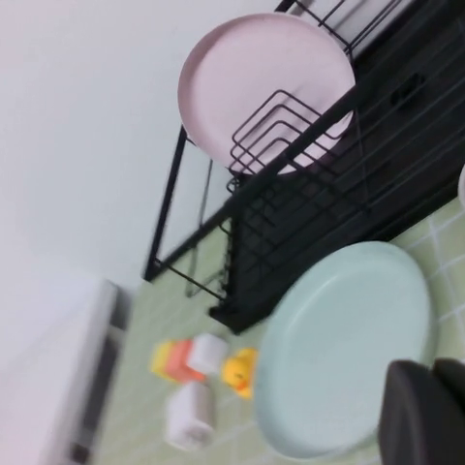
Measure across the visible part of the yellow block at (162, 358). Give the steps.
True span ≈ 3.9 cm
Edge pixels: (162, 377), (163, 343)
Apparent span = √((163 - 162)² + (377 - 343)²) = 34 px
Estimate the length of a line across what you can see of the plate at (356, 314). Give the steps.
True span ≈ 19.0 cm
Edge pixels: (268, 442), (412, 258)
Apparent span = √((412 - 268)² + (442 - 258)²) = 234 px
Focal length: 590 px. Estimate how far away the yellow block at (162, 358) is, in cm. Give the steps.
Depth = focal length · true span / apparent span = 590 · 3.9 / 34 = 67.7 cm
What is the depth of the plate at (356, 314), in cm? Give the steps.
Depth = focal length · true span / apparent span = 590 · 19.0 / 234 = 47.9 cm
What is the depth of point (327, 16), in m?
0.690
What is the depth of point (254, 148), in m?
0.671
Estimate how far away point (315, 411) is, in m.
0.473
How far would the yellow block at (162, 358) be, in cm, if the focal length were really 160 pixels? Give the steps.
Depth = focal length · true span / apparent span = 160 · 3.9 / 34 = 18.4 cm
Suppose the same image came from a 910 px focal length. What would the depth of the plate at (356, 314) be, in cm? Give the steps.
Depth = focal length · true span / apparent span = 910 · 19.0 / 234 = 73.9 cm
